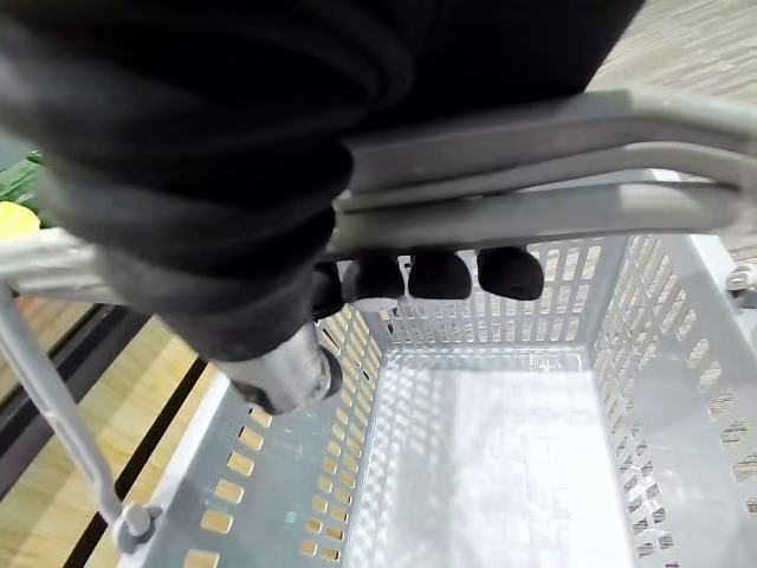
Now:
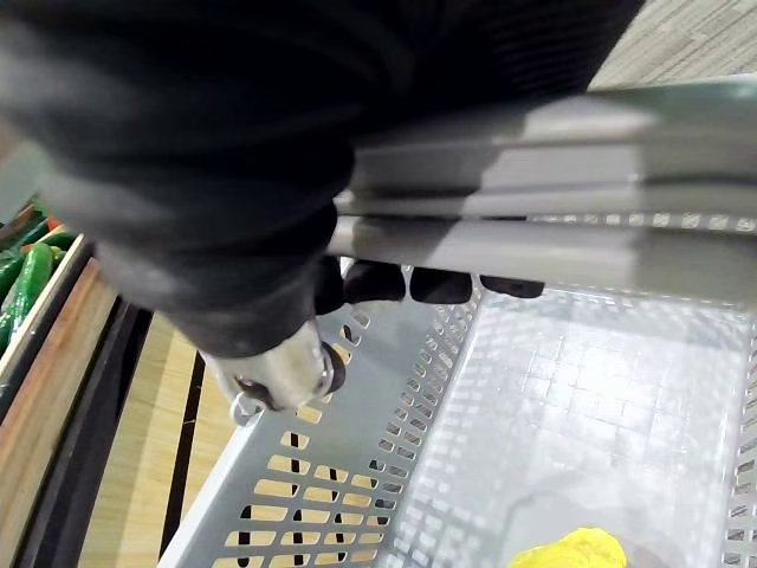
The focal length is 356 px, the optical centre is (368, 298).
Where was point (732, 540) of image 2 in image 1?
out of view
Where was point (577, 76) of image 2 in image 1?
on the gripper
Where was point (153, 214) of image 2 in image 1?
on the gripper
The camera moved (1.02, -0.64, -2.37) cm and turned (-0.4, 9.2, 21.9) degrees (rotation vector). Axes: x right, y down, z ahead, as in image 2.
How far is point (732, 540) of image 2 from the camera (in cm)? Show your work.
Same point in image 1: out of view, so can't triangulate
Depth ≈ 20.5 cm
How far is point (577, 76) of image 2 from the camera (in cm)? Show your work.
Same point in image 1: it moves with the camera, so can't triangulate
Depth ≈ 6.0 cm
